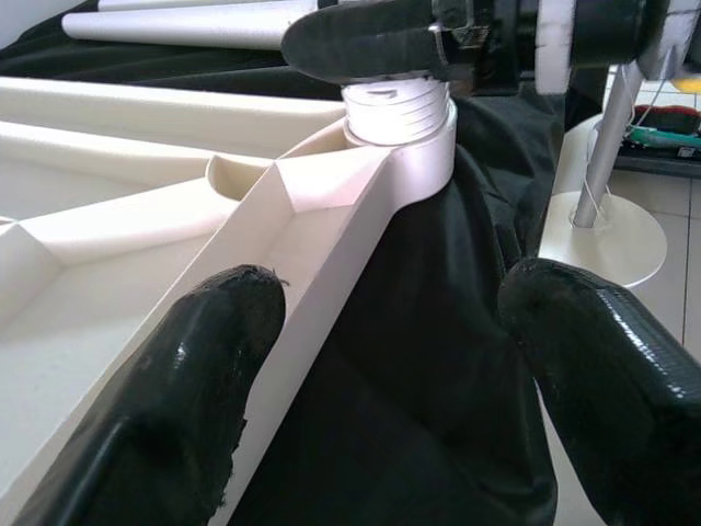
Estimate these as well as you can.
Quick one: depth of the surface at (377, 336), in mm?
About 182mm from the camera.
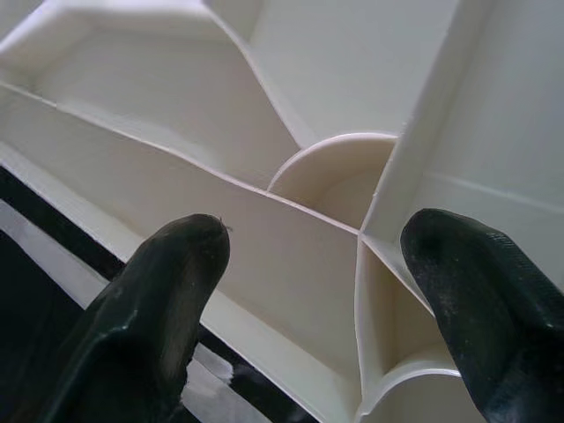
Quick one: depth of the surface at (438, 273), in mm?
About 84mm from the camera.
